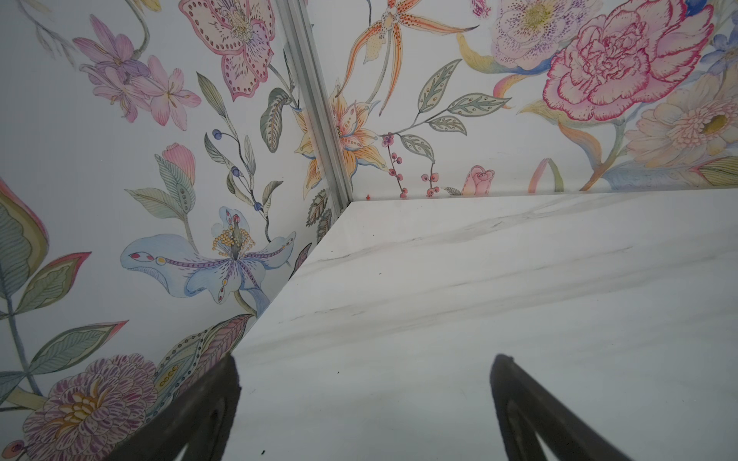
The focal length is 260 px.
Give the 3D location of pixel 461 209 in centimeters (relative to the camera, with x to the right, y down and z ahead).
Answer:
(15.4, -2.3, 41.4)

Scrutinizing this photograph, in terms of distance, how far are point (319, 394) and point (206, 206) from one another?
0.802 ft

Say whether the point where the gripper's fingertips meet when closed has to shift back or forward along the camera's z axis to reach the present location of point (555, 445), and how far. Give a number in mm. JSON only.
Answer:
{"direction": "back", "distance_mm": 31}

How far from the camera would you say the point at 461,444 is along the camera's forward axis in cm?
17.3

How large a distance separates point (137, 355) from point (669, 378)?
0.445m

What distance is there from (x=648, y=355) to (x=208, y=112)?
474mm

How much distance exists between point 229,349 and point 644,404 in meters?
0.407

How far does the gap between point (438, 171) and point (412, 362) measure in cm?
34.1

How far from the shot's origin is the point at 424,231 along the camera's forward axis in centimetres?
38.6

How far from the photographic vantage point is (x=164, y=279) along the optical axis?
0.922 feet

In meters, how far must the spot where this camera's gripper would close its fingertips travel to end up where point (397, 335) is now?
0.167

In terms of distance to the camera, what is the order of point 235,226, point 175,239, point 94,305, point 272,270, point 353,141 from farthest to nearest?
point 353,141, point 272,270, point 235,226, point 175,239, point 94,305

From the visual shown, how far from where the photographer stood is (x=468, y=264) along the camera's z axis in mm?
310

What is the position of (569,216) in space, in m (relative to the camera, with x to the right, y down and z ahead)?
(0.271, -0.009, 0.343)

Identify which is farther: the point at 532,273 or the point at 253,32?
the point at 253,32

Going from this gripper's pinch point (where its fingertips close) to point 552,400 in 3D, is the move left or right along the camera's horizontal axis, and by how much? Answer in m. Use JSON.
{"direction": "right", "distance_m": 0.052}

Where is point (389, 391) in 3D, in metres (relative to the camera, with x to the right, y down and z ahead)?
(0.019, 0.128, 0.210)

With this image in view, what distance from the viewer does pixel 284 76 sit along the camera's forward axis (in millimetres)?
428

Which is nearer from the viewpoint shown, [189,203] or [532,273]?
[532,273]

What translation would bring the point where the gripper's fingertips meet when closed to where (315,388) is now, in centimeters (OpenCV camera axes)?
(-4.4, 8.4, 13.1)

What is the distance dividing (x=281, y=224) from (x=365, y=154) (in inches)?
8.28

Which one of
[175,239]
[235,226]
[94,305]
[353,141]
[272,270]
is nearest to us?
[94,305]

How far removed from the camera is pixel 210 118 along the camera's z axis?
0.320 m

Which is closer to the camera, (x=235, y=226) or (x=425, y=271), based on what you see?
(x=425, y=271)

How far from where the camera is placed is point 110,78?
0.770 feet

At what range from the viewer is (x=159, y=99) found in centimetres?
27.0

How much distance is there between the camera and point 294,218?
0.462 metres
